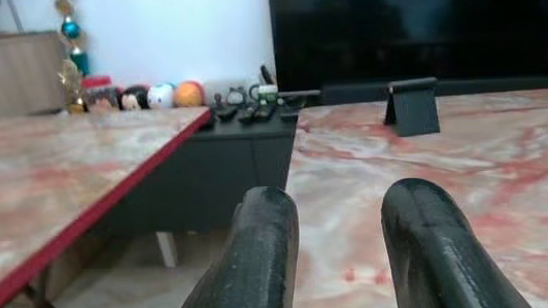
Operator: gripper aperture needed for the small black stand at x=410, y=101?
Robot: I'd put it at 77 mm.
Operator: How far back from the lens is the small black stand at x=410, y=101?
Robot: Estimated at 632 mm.
